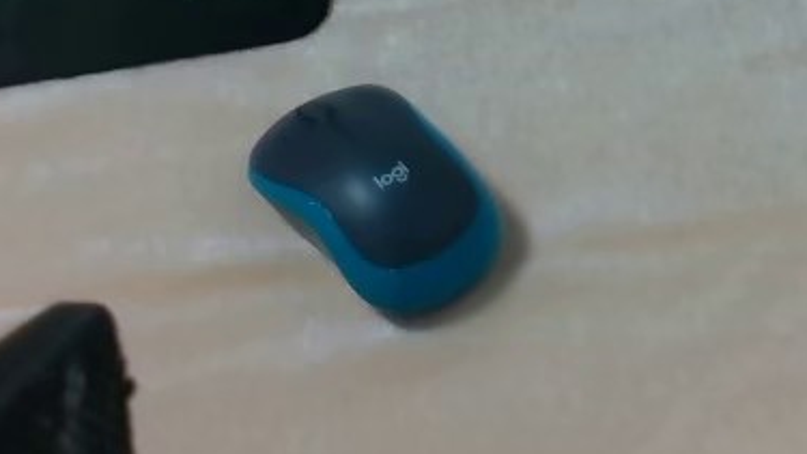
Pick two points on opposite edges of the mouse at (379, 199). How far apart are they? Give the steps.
Physical span ≈ 5.3 cm
Endpoints: (323, 255), (445, 136)
Span in the image = √((445 - 323)² + (255 - 136)²) = 170 px
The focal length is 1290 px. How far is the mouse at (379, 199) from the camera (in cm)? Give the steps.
Depth = focal length · physical span / span in the image = 1290 · 5.3 / 170 = 40.2 cm
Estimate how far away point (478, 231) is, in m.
0.399
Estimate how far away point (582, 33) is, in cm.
48.6
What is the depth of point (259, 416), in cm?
38.7
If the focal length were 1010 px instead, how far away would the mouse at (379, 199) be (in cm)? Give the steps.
Depth = focal length · physical span / span in the image = 1010 · 5.3 / 170 = 31.5 cm
